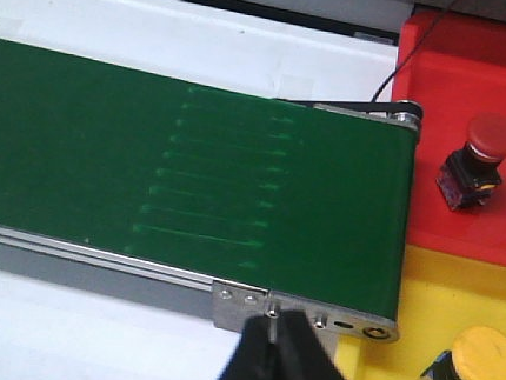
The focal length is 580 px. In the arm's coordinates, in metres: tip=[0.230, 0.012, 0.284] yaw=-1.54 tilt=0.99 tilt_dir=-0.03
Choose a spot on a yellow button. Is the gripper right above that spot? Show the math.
Yellow button: pixel (487, 362)
Spot straight below the gripper: below the picture
Gap right in the picture ≈ 0.127 m
Gap up in the picture ≈ 0.072 m
Picture right, in the arm's axes = (cos(yaw), sin(yaw)) = (cos(-1.54), sin(-1.54)) = (0.031, -1.000)
Picture up, in the arm's axes = (-sin(yaw), cos(yaw)) = (1.000, 0.031)
Move = gap right * picture right + gap up * picture up = 0.127 * (0.031, -1.000) + 0.072 * (1.000, 0.031) = (0.076, -0.125) m
New position = tip + move = (0.230, 0.012) + (0.076, -0.125) = (0.306, -0.113) m
Length of the move = sqrt(0.076^2 + (-0.125)^2) = 0.146 m
Lined up (within 0.02 m)? 0.146 >= 0.02, so no
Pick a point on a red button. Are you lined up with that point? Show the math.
Red button: pixel (492, 132)
Spot straight below the gripper: below the picture
Gap right in the picture ≈ 0.166 m
Gap up in the picture ≈ 0.236 m
Picture right, in the arm's axes = (cos(yaw), sin(yaw)) = (cos(-1.54), sin(-1.54)) = (0.031, -1.000)
Picture up, in the arm's axes = (-sin(yaw), cos(yaw)) = (1.000, 0.031)
Move = gap right * picture right + gap up * picture up = 0.166 * (0.031, -1.000) + 0.236 * (1.000, 0.031) = (0.241, -0.159) m
New position = tip + move = (0.230, 0.012) + (0.241, -0.159) = (0.471, -0.147) m
Length of the move = sqrt(0.241^2 + (-0.159)^2) = 0.289 m
Lined up (within 0.02 m)? 0.289 >= 0.02, so no
